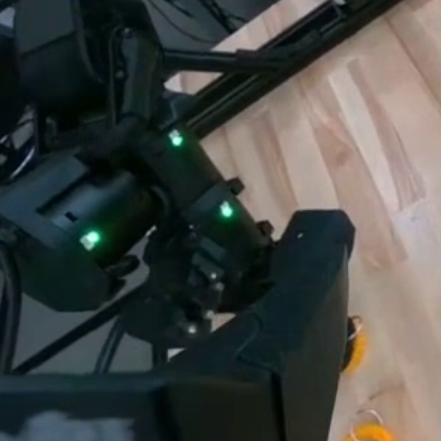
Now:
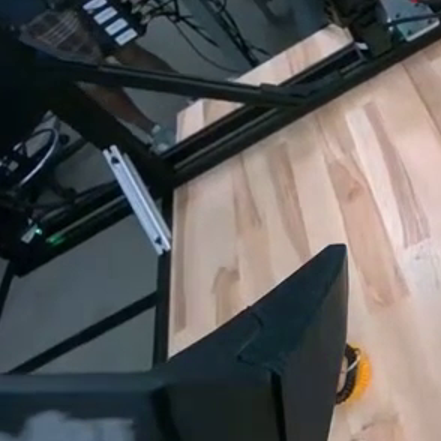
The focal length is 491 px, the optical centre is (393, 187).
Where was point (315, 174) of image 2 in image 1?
[302, 141]
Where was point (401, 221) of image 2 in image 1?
[394, 182]
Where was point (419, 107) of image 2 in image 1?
[404, 61]
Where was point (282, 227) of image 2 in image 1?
[272, 198]
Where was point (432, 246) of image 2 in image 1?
[428, 206]
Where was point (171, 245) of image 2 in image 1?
hidden
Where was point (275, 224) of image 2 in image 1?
[264, 196]
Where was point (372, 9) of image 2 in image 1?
out of view
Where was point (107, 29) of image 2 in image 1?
hidden
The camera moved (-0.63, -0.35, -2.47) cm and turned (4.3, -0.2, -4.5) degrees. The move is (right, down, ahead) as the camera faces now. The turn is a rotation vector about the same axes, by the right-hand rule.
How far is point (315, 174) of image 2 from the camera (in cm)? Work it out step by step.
In image 1: (302, 141)
Lens distortion: small
With the camera's turn undone = (302, 141) rotated by (-4.3, 0.2, 4.5) degrees = (307, 171)
Shift in x = 307 − 315 = -8 px, too small to triangulate
Estimated depth ≈ 60.2 cm
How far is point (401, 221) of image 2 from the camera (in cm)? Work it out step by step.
In image 1: (394, 182)
Lens distortion: small
With the camera's turn undone = (394, 182) rotated by (-4.3, 0.2, 4.5) degrees = (395, 219)
Shift in x = 395 − 401 = -6 px, too small to triangulate
Estimated depth ≈ 50.6 cm
